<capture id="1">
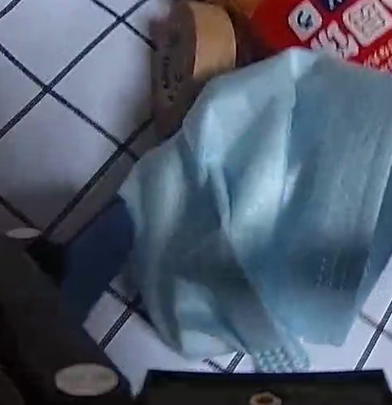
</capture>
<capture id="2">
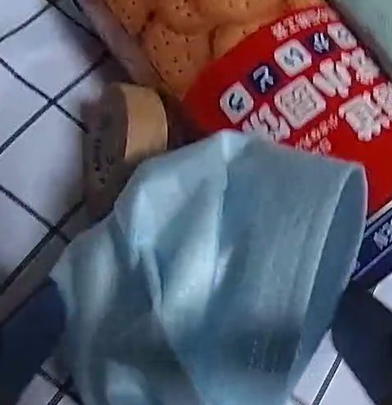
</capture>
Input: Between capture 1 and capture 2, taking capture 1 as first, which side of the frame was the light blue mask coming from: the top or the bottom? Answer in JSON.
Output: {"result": "the top"}
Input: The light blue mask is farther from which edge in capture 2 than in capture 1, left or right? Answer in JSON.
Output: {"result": "right"}
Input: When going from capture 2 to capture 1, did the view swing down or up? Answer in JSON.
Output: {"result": "down"}
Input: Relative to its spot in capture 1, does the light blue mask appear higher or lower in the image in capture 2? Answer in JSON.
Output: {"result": "lower"}
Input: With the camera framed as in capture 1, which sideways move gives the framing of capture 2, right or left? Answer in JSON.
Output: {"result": "right"}
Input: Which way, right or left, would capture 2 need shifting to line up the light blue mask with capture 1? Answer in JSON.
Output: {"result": "right"}
